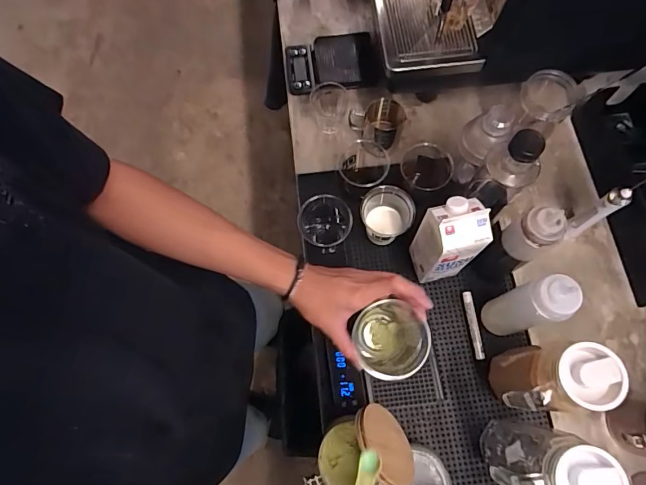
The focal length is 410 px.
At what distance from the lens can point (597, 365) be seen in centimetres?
48.6

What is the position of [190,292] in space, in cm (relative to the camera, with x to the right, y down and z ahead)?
(-14.6, 5.5, 45.5)

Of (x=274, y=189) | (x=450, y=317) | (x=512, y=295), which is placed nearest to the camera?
(x=512, y=295)

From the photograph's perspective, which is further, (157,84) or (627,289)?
(157,84)

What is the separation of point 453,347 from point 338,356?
213 mm

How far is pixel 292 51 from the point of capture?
0.935m

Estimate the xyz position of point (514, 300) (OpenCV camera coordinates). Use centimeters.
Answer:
(29.2, 8.8, 62.9)

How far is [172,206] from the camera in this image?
46.7 centimetres

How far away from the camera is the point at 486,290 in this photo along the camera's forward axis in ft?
2.421

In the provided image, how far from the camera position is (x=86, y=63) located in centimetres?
193.2

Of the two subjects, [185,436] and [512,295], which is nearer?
[185,436]

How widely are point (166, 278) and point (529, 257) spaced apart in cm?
50.7

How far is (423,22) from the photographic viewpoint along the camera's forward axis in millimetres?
781

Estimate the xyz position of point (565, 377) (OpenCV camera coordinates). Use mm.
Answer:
(289, 160, 492)

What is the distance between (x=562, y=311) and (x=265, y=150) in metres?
1.366

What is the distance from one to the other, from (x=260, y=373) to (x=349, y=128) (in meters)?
0.946

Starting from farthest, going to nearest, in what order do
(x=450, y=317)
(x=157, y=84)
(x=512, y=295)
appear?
(x=157, y=84), (x=450, y=317), (x=512, y=295)

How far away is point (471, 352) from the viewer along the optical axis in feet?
2.415

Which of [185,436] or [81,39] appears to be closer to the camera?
[185,436]

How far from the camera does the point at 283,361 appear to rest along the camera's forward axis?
1047mm

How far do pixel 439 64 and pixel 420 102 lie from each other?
170 millimetres

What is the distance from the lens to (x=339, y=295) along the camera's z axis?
478mm

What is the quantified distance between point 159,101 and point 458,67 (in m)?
1.590
